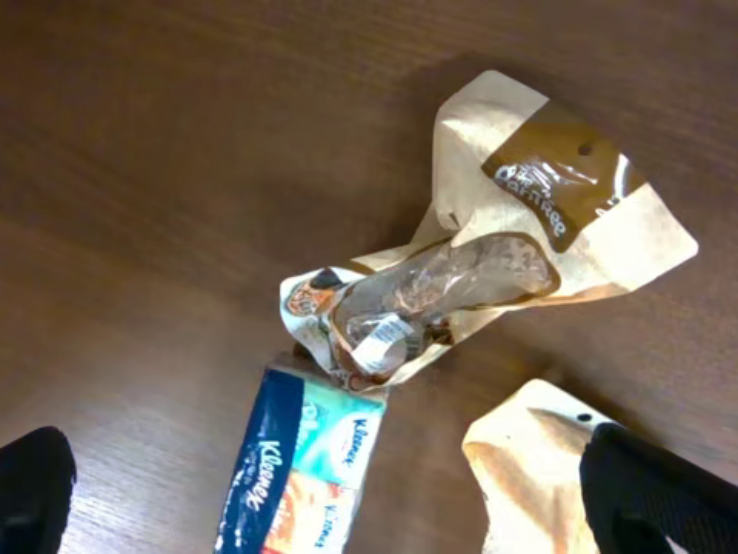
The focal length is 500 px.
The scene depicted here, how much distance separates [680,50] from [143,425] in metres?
0.431

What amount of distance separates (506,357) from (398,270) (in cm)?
9.8

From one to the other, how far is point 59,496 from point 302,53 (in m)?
0.313

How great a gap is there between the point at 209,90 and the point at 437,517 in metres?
0.330

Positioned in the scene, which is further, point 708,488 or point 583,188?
point 583,188

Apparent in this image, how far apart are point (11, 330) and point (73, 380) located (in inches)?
2.50

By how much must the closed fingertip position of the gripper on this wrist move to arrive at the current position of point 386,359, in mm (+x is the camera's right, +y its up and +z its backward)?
(16, -13, -193)

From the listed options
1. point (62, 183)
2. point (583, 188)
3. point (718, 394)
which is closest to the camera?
point (583, 188)

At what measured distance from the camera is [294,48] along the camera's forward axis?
1.099 ft

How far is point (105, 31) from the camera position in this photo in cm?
34.9

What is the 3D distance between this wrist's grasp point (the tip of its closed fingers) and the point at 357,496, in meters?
0.216

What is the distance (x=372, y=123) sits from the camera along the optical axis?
33.1 cm

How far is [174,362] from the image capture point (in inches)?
13.74

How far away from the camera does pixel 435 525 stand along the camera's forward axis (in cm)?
33.3

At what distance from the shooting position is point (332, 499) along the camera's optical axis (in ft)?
0.934

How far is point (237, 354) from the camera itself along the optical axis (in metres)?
0.344

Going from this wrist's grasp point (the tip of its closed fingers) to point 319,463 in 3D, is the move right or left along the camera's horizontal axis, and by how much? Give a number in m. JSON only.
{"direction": "left", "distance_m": 0.023}

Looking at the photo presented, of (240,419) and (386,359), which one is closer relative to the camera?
(386,359)

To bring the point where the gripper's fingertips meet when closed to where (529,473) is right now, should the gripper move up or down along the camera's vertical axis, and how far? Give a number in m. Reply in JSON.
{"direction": "down", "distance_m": 0.078}

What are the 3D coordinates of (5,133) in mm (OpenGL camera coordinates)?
(-274, 108, -358)

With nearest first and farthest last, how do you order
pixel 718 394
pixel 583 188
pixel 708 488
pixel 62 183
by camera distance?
pixel 708 488 → pixel 583 188 → pixel 718 394 → pixel 62 183

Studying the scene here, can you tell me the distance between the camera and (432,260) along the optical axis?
27.9 cm

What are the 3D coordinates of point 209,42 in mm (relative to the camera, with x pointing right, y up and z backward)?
(-111, 163, -341)

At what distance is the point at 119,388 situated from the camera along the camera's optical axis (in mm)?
354

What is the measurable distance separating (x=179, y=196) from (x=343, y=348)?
164mm

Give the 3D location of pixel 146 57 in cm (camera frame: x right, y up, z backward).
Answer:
(-15.9, 15.6, -34.6)
